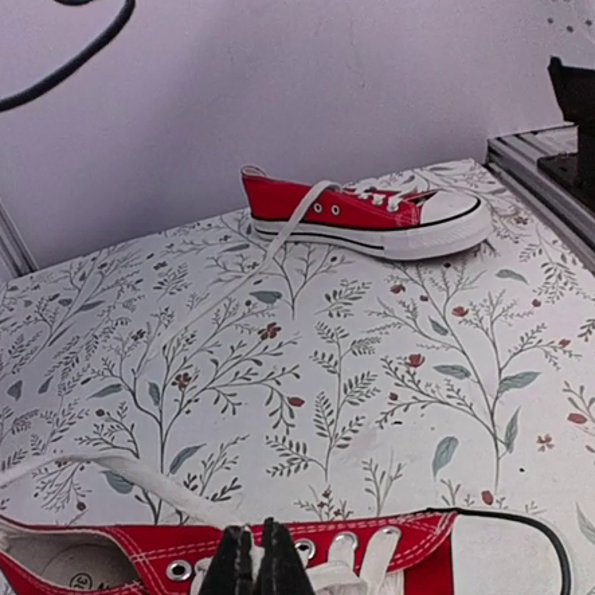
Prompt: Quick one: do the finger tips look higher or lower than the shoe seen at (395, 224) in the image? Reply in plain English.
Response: In the image, the finger tips appear lower than the shoe seen at (395, 224).

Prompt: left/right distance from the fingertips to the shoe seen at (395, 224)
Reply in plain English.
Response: For the shoe seen at (395, 224): 4.3 inches right.

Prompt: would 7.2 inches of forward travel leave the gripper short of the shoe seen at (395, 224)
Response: Yep

